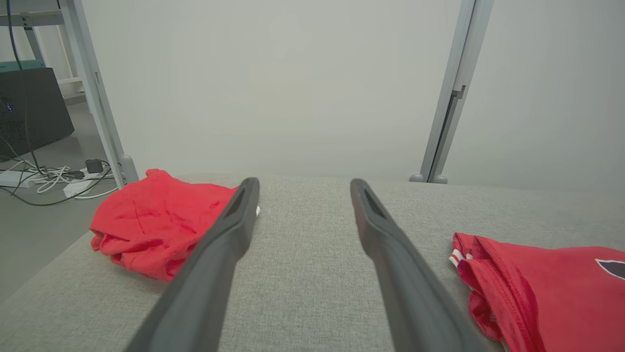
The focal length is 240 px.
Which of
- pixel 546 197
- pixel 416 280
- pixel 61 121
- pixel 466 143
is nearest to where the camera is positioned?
pixel 416 280

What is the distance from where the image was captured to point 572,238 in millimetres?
290

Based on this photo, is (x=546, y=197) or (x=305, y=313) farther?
(x=546, y=197)

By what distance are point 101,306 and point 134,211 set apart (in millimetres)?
96

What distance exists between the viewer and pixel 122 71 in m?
0.68

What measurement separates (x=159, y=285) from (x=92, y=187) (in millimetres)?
1193

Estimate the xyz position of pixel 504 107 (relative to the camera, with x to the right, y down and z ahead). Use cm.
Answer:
(50.9, -16.5, 62.1)

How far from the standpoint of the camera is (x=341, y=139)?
0.71 metres

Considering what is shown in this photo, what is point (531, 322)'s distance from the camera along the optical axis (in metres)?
0.17

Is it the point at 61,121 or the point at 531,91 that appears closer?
the point at 531,91

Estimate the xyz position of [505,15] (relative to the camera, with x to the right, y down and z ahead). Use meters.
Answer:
(0.447, -0.358, 0.531)

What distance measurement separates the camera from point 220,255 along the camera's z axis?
0.231ft

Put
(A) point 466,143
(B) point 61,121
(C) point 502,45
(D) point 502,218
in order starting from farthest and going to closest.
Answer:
(B) point 61,121, (A) point 466,143, (C) point 502,45, (D) point 502,218

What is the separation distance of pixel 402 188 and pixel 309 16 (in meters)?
0.46

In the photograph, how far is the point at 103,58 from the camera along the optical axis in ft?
2.18

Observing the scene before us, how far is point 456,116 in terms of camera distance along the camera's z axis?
648 mm

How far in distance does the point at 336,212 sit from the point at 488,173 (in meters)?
0.62

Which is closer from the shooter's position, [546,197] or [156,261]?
[156,261]

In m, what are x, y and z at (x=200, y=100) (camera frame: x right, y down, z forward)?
(-0.327, -0.203, 0.695)

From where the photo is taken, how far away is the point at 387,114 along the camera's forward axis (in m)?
0.66

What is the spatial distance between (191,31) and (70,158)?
132.8cm

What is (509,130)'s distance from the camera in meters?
0.65

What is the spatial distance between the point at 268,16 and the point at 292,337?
65.3 centimetres
